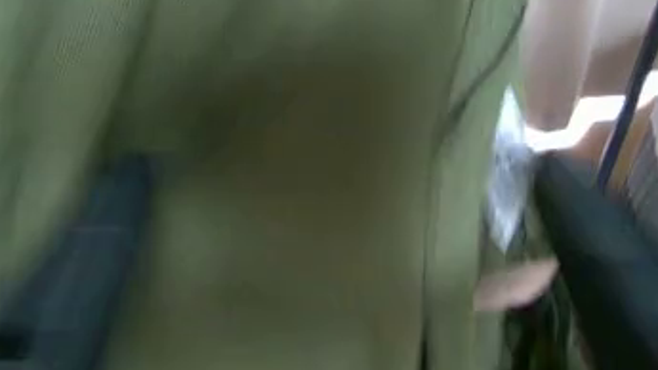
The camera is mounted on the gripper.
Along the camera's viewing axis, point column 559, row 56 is 121 centimetres out.
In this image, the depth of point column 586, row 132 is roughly 142 centimetres.
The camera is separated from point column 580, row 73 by 127 centimetres.
